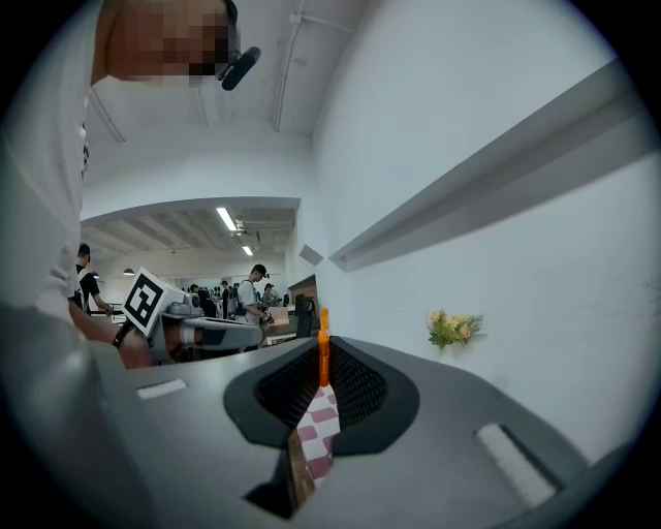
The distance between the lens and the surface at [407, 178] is forty-nine centimetres.
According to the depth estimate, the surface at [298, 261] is three hundred twenty-nine centimetres from the camera.
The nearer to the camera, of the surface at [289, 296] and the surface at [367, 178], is the surface at [367, 178].
